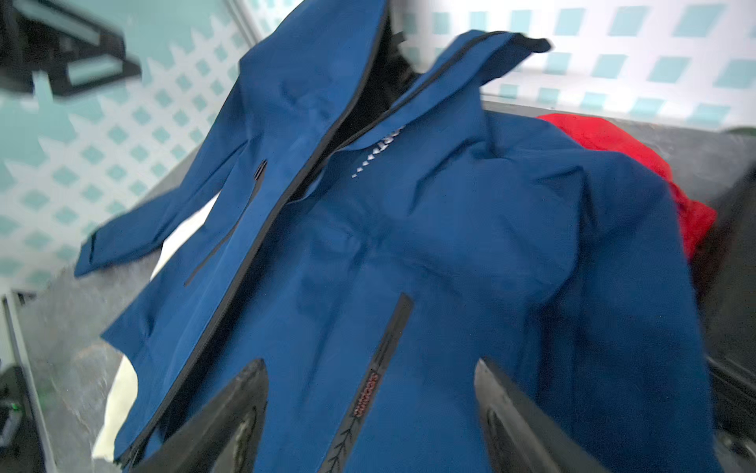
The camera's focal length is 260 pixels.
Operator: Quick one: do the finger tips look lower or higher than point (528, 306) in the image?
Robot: Lower
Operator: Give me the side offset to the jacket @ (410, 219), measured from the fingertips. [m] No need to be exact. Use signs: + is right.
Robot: 0.04
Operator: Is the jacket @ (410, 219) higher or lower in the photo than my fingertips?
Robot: Higher
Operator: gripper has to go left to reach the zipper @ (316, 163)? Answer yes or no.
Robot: Yes
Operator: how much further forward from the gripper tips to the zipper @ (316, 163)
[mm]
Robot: 194
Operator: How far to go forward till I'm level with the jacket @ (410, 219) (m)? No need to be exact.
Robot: 0.19
